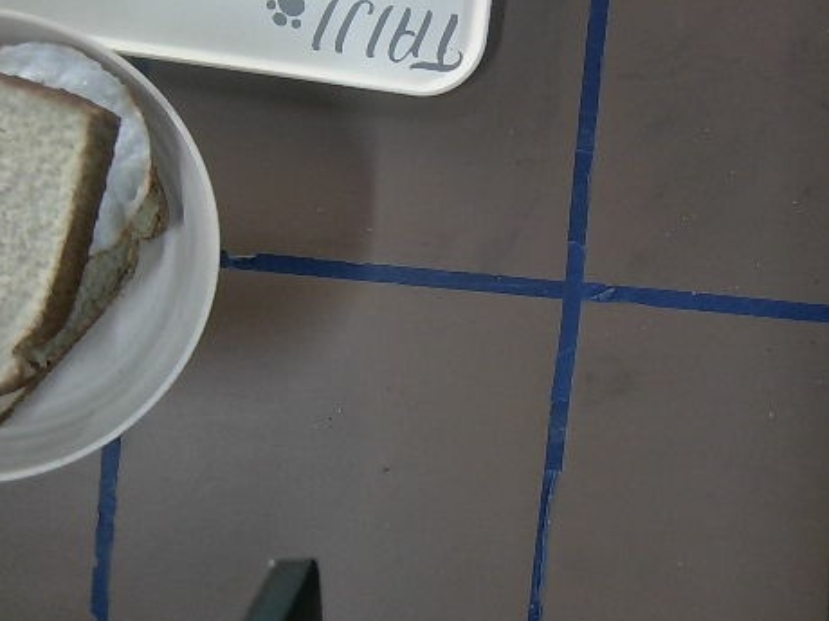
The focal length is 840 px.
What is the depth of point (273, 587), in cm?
13.4
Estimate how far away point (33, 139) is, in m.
0.34
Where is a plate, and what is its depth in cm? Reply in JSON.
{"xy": [130, 357], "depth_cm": 41.1}
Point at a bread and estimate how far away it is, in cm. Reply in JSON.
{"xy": [18, 146], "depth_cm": 33.6}
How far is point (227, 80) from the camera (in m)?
0.45
